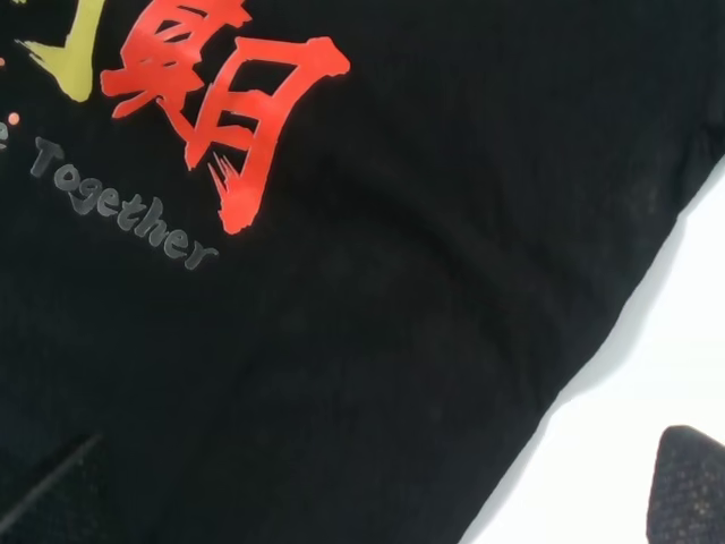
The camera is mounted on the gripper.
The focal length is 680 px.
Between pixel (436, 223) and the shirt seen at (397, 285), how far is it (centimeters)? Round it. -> 2 cm
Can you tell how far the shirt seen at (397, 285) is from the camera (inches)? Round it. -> 8 in
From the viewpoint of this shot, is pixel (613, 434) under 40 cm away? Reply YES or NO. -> YES
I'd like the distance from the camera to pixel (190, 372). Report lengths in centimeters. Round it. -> 22 cm
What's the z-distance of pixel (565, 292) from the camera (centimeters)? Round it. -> 20 cm
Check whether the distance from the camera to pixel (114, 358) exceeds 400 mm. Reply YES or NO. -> NO
